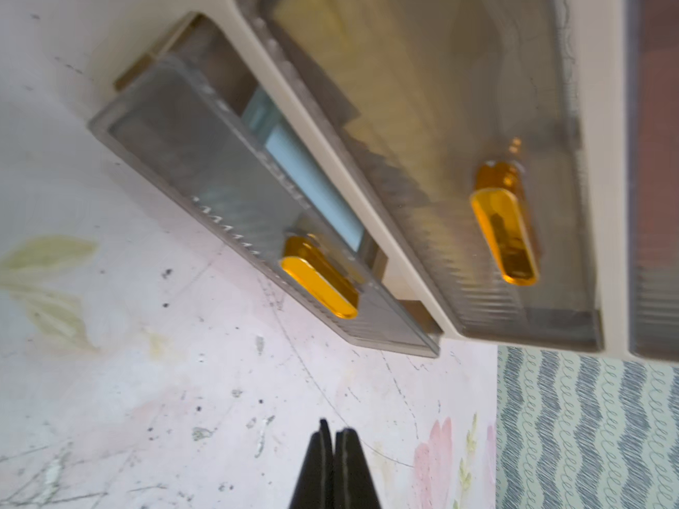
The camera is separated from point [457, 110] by 9.6 cm.
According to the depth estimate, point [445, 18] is 7.9 cm from the camera.
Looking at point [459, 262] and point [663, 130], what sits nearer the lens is point [663, 130].
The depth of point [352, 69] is 9.6 cm.
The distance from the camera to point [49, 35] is 12.7 cm.
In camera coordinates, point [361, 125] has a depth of 10.9 cm.
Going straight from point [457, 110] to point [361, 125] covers 2.9 cm.
